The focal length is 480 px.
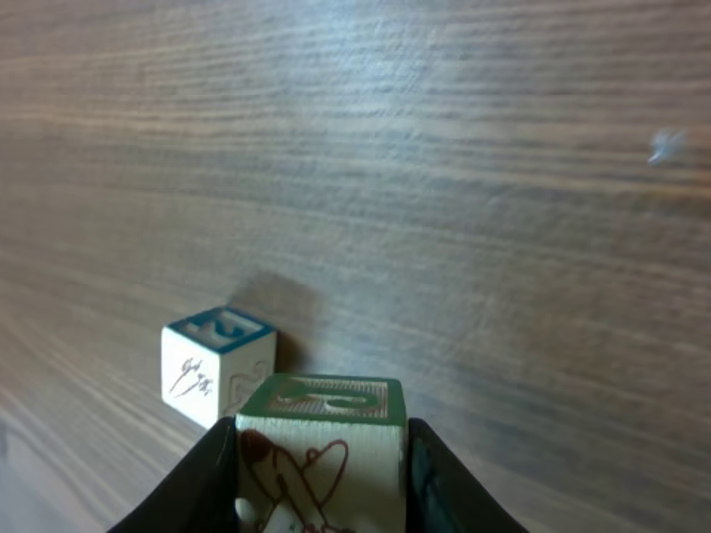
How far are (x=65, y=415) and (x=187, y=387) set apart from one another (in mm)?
189

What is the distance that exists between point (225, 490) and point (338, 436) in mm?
21

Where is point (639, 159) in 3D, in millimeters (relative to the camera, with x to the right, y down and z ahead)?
(60, -23, 106)

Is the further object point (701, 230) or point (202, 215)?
point (202, 215)

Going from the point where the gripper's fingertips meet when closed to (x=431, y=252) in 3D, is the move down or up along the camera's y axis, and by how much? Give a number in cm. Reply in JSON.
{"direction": "up", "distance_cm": 3.8}

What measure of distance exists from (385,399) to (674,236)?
70mm

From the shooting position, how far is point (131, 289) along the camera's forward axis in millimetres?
221

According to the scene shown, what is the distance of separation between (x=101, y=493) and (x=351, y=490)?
0.275m

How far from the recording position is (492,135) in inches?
4.76

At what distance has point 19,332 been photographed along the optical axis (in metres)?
0.303

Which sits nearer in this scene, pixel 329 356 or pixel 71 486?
pixel 329 356

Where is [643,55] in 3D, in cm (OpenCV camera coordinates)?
(5.9, -4.3, 10.2)

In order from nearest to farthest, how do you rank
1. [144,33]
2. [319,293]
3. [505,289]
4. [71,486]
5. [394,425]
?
[394,425]
[505,289]
[319,293]
[144,33]
[71,486]

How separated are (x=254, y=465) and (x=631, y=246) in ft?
0.302

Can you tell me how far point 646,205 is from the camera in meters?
0.107

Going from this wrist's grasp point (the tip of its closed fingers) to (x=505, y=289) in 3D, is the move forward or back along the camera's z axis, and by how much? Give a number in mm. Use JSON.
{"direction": "forward", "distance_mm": 32}

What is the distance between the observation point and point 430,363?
0.469 ft

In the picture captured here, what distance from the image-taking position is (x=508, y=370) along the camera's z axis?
13.1cm

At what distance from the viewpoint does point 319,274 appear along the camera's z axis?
15.9cm

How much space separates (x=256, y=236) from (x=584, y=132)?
107 mm

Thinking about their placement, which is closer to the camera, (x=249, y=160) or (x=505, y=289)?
(x=505, y=289)

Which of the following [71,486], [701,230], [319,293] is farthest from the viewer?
[71,486]

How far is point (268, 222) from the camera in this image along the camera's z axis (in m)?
0.166

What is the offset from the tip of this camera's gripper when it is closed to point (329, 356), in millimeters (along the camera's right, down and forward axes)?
(-2, -4, 68)

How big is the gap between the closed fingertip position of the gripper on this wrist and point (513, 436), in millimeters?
64

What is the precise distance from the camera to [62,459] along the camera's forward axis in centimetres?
30.7

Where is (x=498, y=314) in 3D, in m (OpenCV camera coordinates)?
(0.037, 0.013, 0.129)
